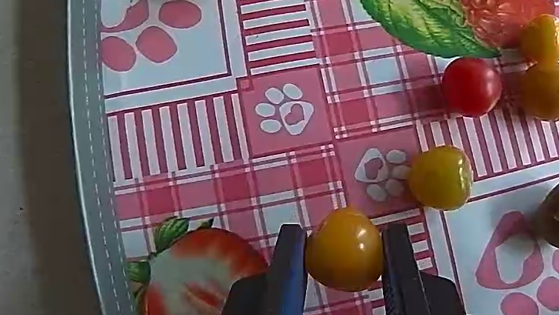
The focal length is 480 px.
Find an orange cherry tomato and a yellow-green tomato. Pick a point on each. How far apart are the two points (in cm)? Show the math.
Orange cherry tomato: pixel (344, 249), depth ≈ 11.1 cm
Yellow-green tomato: pixel (440, 177), depth ≈ 15.0 cm
Gap in the image plane ≈ 3.3 cm
Depth gap = 15.0 − 11.1 = 3.9 cm
Straight-line distance = √(gap in the image plane² + depth gap²) = √(3.3² + 3.9²) = 5.1 cm
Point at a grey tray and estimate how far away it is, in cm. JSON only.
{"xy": [87, 51], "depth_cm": 14.1}
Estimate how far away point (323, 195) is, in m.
0.16
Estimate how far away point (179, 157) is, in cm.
15.6
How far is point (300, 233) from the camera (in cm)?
11.5
